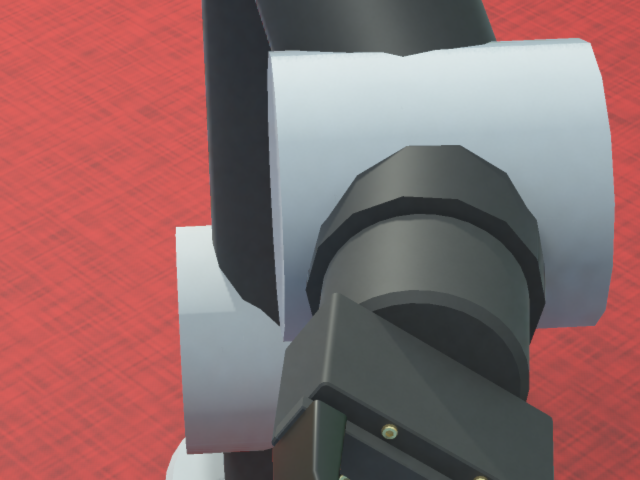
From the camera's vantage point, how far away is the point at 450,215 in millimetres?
740

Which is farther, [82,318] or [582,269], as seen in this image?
[82,318]

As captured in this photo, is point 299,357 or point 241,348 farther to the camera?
point 241,348

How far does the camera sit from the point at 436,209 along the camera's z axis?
74.0 cm

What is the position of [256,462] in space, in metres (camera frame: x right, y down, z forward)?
(-0.030, 0.107, 1.050)

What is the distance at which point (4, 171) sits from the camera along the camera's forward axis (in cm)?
138.1

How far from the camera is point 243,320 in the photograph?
993 mm

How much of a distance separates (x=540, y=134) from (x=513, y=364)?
98 millimetres

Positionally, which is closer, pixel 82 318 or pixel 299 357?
pixel 299 357

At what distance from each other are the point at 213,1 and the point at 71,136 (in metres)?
0.51

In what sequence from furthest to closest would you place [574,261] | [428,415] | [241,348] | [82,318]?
1. [82,318]
2. [241,348]
3. [574,261]
4. [428,415]

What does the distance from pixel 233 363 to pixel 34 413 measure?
23.6cm

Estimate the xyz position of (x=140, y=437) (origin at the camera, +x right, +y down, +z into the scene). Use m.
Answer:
(-0.097, 0.106, 1.177)

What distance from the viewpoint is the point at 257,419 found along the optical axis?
3.302 ft

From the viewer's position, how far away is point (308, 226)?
763 mm

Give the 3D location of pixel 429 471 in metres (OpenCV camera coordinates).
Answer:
(0.034, 0.071, 0.672)

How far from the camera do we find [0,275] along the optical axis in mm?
1294

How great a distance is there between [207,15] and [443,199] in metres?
0.23

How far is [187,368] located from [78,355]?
10.01 inches

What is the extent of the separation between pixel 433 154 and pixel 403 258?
0.06 m

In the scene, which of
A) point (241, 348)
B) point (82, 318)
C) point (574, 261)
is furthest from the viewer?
point (82, 318)

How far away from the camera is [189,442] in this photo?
101.6 cm

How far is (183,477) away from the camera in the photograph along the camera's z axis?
1.10m
